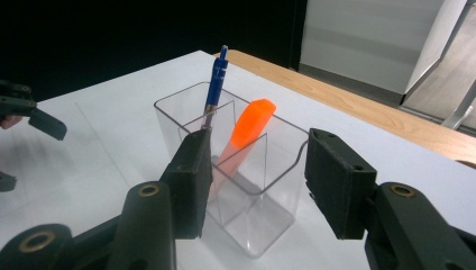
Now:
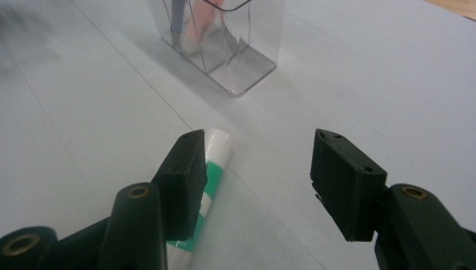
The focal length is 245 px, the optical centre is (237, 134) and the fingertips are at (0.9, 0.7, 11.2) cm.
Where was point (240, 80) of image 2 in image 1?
[259, 237]
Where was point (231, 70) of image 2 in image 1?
[250, 224]
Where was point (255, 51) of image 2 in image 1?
[273, 201]
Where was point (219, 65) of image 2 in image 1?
[235, 217]
